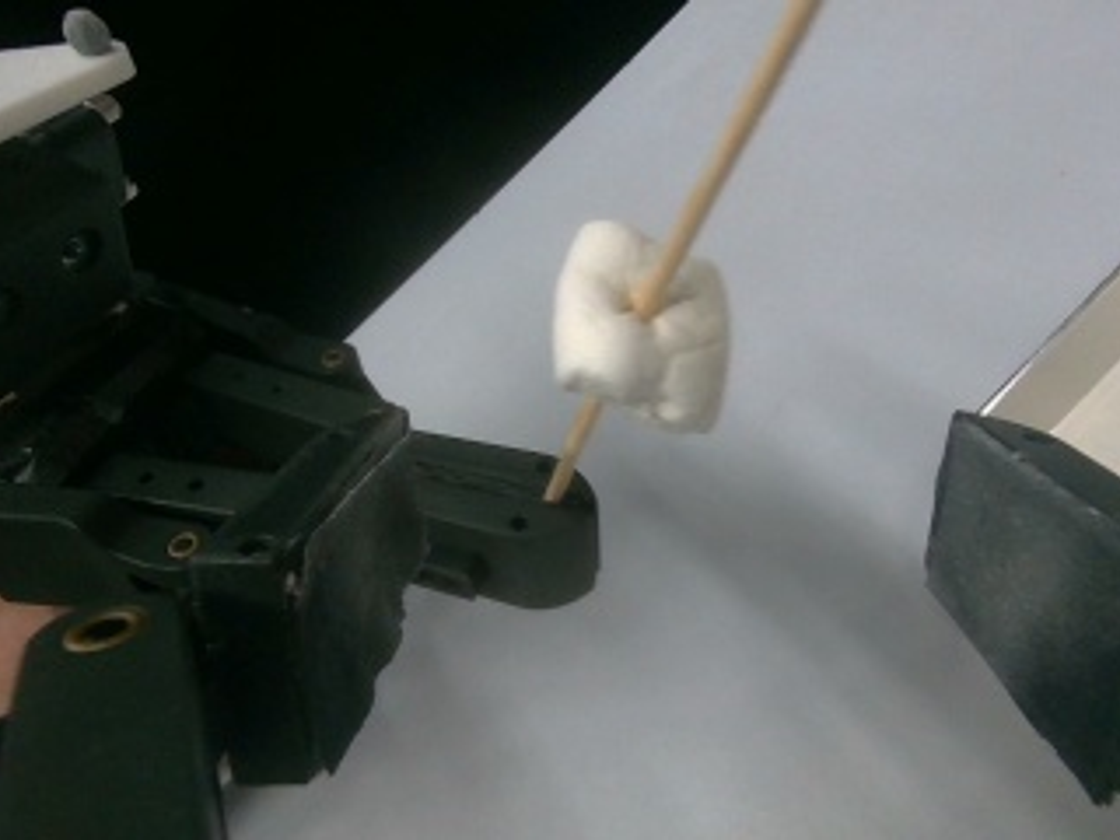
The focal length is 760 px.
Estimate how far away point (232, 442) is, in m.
0.161
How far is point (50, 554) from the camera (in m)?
0.132
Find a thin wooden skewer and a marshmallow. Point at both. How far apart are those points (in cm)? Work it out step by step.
Thin wooden skewer: pixel (645, 302), depth: about 9.8 cm
Marshmallow: pixel (645, 365), depth: about 9.7 cm
Gap across the image: about 0.8 cm
Depth gap = 9.8 - 9.7 = 0.1 cm
Total distance = sqrt(gap across the image^2 + depth gap^2) = sqrt(0.8^2 + 0.1^2) = 0.8 cm
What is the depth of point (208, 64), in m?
0.618
